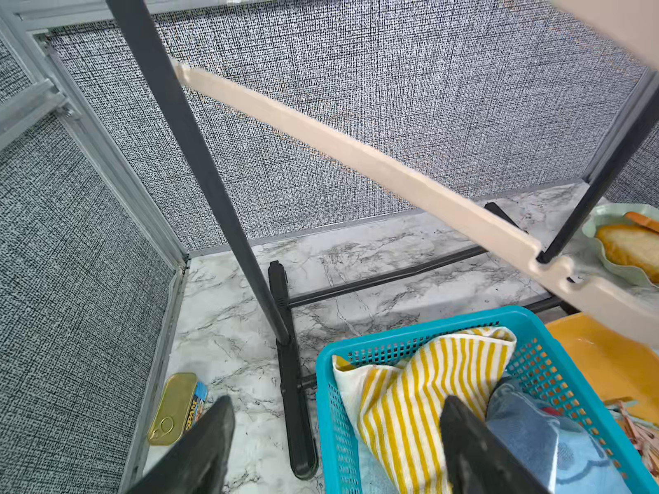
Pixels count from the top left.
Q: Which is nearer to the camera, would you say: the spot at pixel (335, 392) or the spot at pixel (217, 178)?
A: The spot at pixel (217, 178), I think.
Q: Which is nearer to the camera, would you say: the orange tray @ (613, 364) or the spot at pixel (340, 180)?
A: The orange tray @ (613, 364), I think.
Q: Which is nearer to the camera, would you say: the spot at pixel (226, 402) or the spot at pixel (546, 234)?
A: The spot at pixel (226, 402), I think.
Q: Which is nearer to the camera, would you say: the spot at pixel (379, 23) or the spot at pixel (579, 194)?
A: The spot at pixel (379, 23), I think.
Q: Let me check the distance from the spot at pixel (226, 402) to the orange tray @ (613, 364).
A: Around 63.2 centimeters, point to point.
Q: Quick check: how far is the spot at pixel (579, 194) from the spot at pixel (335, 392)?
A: About 79.2 centimeters.
